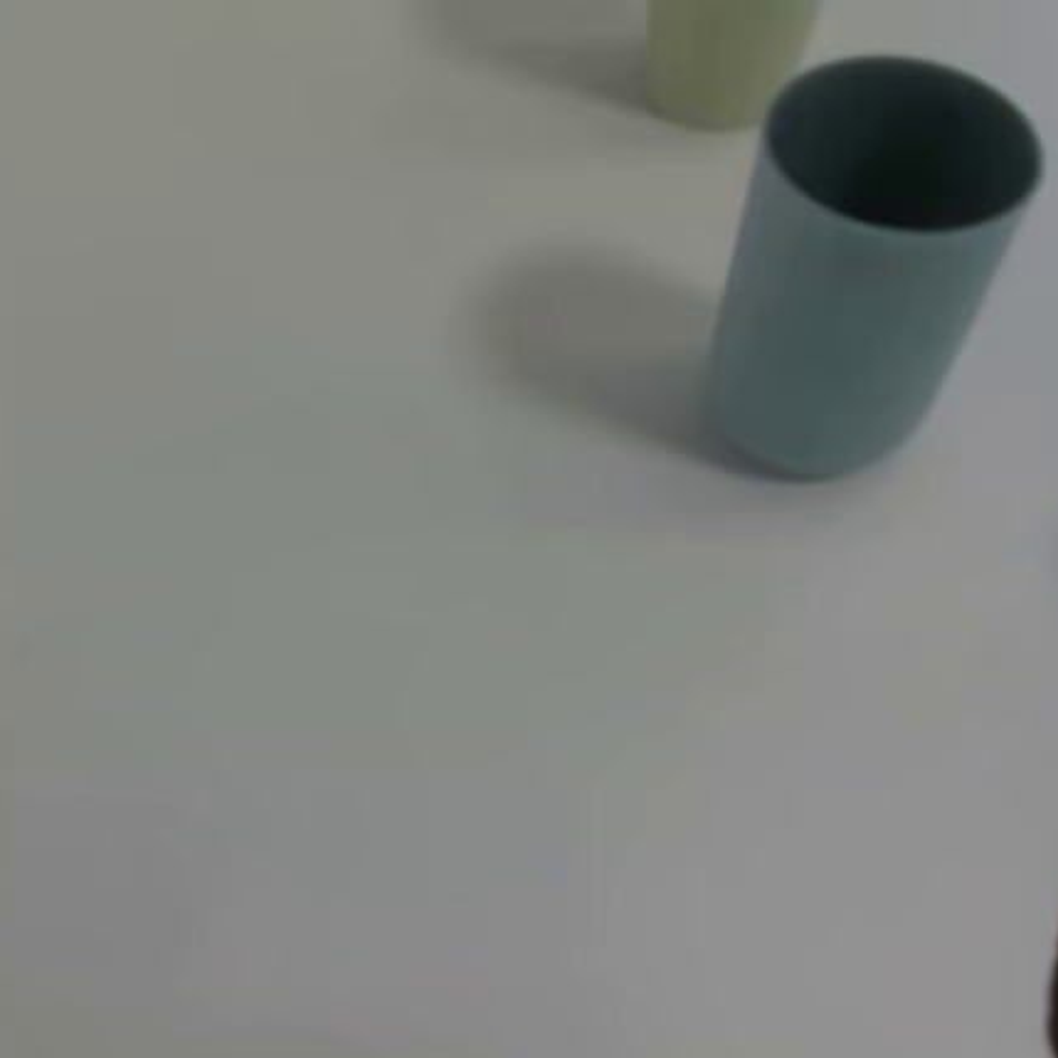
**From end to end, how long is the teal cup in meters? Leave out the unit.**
0.118

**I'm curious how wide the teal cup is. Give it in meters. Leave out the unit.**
0.067

